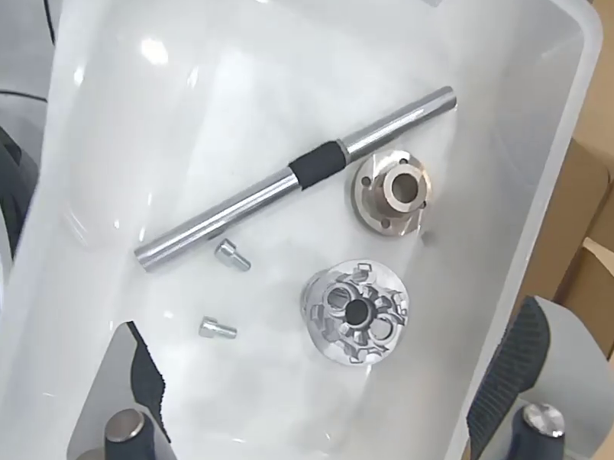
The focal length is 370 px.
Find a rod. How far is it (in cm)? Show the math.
Position in the image: (329, 157)
Edge pixels: (140, 263), (452, 90)
Size in pixels = sqrt((452 - 140)^2 + (263 - 90)^2) = 357 px
Physical size ≈ 23.0 cm
Depth = focal length * physical size / size in pixels = 370 * 23.0 / 357 = 23.8 cm
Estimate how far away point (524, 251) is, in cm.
17.4
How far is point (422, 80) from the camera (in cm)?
24.9
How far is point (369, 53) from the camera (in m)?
0.238
